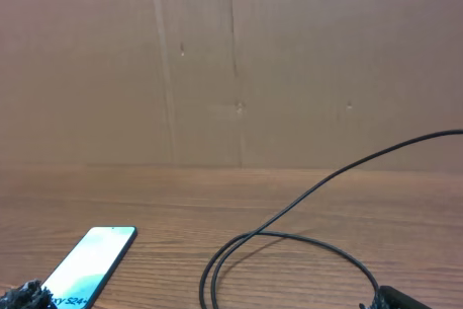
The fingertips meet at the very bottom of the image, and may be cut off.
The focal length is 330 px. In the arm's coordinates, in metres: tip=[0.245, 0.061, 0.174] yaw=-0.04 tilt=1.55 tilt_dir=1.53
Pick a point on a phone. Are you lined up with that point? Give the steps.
Phone: pixel (76, 283)
Spot straight below the gripper: below the picture
Error right in the picture: about -0.180 m
Error up in the picture: about 0.219 m
Picture right, in the arm's axes = (cos(yaw), sin(yaw)) = (cos(-0.04), sin(-0.04)) = (0.999, -0.040)
Picture up, in the arm's axes = (-sin(yaw), cos(yaw)) = (0.040, 0.999)
Move = error right * picture right + error up * picture up = -0.180 * (0.999, -0.040) + 0.219 * (0.040, 0.999) = (-0.171, 0.226) m
New position = tip + move = (0.245, 0.061) + (-0.171, 0.226) = (0.074, 0.287) m
Length of the move = sqrt((-0.171)^2 + 0.226^2) = 0.283 m
Lined up (within 0.02 m)? 0.283 >= 0.02, so no
